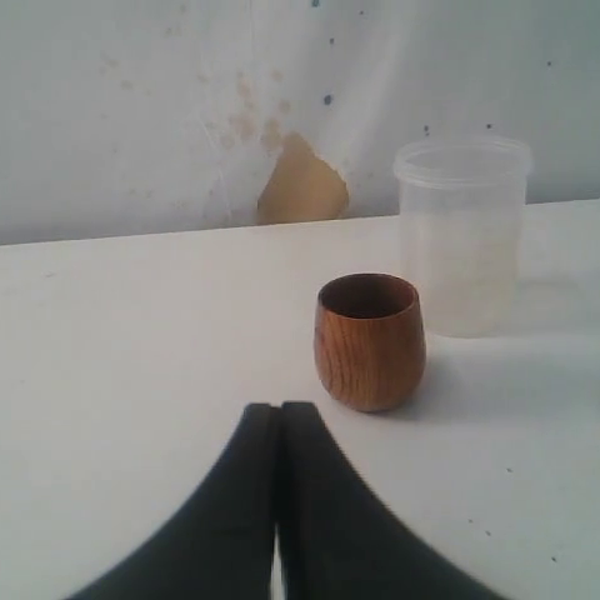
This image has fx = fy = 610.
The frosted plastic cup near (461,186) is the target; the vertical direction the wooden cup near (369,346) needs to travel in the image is up.
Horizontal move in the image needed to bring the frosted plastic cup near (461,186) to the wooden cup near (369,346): left.
